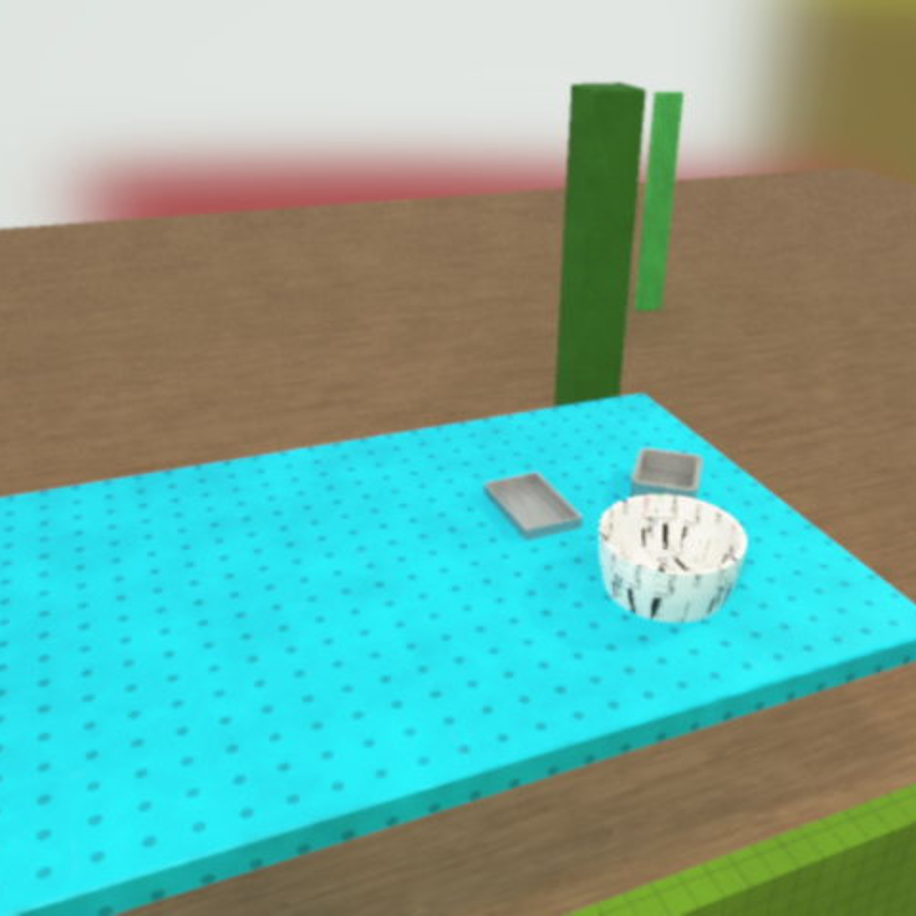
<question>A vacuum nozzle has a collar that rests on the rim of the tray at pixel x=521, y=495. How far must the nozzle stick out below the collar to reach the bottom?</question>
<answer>10 millimetres</answer>
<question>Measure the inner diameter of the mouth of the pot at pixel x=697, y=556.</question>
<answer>122 millimetres</answer>
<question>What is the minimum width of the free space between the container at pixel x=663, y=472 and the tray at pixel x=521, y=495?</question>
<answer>70 millimetres</answer>
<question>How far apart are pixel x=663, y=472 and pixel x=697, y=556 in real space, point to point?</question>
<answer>162 millimetres</answer>
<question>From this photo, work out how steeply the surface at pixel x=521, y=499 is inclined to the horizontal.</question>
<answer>1°</answer>
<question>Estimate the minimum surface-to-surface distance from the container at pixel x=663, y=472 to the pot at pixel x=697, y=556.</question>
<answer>66 millimetres</answer>
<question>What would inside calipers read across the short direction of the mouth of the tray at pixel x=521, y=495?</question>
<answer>58 millimetres</answer>
